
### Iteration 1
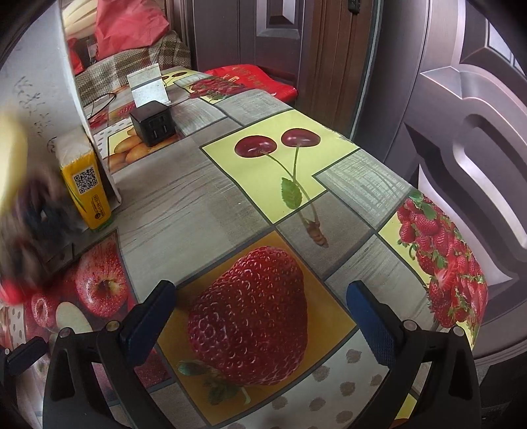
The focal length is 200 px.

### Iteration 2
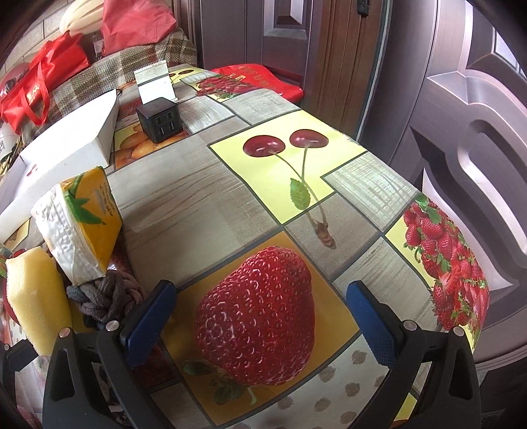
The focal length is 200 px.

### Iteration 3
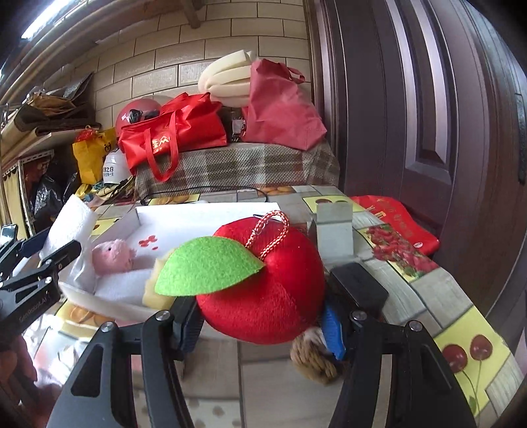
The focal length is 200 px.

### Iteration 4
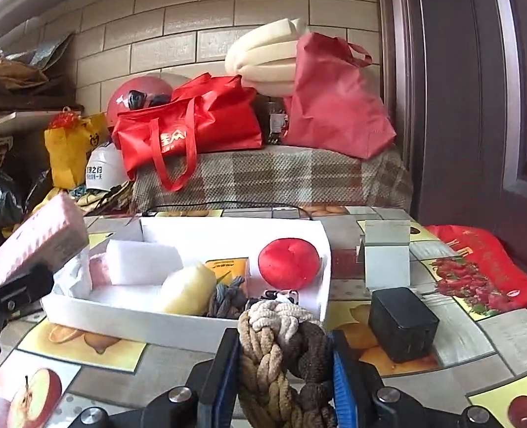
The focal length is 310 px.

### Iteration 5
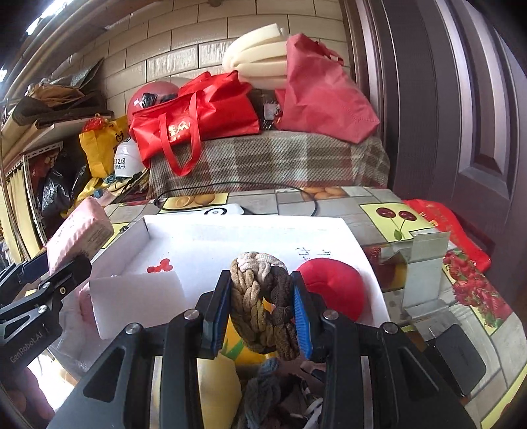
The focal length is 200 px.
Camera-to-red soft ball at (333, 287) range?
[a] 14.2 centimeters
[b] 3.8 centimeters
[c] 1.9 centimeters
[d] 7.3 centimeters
a
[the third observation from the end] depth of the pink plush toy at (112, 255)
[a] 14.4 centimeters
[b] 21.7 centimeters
b
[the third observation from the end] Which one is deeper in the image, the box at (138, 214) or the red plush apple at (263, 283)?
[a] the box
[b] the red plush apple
a
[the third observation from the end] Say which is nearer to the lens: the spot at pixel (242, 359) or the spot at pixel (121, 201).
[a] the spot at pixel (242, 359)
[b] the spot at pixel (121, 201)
a
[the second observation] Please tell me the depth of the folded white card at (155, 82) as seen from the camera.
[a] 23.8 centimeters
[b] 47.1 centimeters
a
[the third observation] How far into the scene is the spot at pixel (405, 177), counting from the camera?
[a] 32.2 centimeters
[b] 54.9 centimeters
b
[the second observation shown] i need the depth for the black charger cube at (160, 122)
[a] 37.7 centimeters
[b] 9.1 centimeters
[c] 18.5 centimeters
c
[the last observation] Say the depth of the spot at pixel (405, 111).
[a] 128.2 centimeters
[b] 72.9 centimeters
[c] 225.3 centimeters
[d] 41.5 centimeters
d
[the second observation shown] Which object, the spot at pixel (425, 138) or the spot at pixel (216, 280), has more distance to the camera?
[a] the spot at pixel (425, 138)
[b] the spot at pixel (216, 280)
a
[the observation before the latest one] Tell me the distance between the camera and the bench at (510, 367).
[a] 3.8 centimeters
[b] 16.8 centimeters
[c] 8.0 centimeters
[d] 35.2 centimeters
b
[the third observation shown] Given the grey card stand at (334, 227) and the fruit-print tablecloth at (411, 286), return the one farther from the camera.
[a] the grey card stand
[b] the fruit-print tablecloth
a
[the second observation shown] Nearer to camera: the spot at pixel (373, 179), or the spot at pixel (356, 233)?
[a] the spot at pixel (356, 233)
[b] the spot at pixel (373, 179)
a
